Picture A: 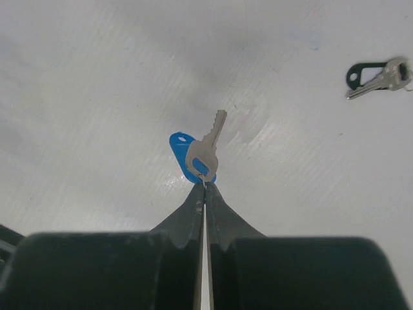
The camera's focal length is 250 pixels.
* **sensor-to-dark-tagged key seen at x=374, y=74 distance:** 8.1 in
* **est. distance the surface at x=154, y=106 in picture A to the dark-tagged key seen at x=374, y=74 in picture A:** 7.3 in
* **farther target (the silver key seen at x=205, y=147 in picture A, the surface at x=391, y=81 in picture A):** The surface at x=391, y=81 in picture A
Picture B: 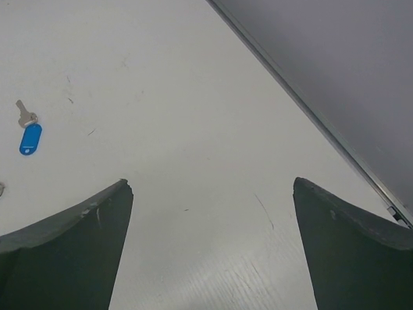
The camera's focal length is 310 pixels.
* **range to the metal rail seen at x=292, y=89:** 18.8 in
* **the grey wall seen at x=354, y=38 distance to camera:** 14.8 in
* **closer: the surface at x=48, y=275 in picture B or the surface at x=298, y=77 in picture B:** The surface at x=48, y=275 in picture B
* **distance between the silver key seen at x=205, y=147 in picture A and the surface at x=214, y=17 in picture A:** 4.4 in
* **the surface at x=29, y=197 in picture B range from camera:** 14.9 in
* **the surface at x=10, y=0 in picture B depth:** 21.8 in
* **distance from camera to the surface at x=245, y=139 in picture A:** 8.8 in
